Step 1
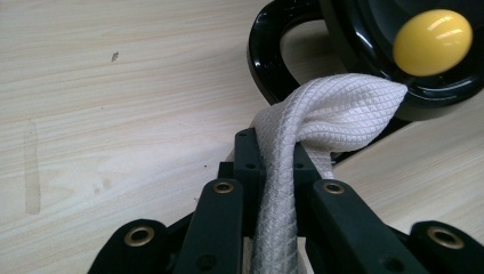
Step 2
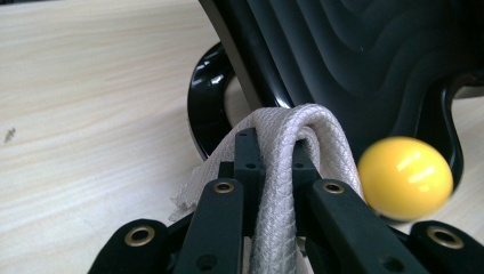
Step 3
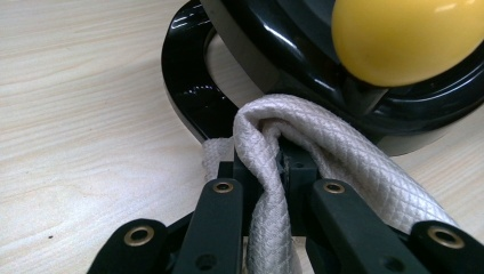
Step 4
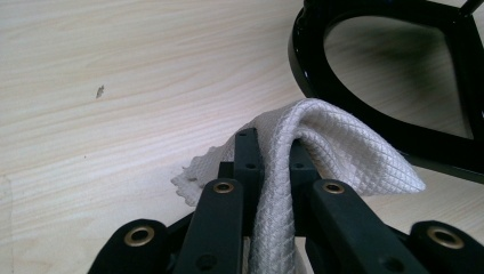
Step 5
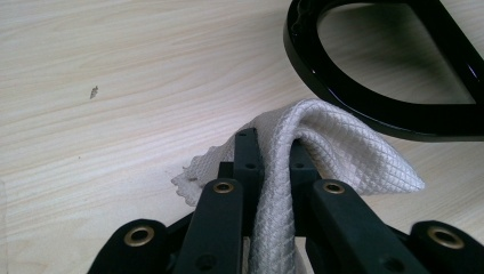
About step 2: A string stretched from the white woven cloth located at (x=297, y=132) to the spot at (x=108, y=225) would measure 7.1 in.
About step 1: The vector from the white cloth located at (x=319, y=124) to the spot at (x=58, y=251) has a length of 7.8 in.
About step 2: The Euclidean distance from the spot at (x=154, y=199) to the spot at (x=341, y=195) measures 7.1 in.
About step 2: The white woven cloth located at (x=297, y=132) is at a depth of 3.7 in.
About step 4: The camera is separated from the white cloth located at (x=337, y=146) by 4.7 in.
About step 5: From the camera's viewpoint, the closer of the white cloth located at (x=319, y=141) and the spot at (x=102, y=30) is the white cloth located at (x=319, y=141).
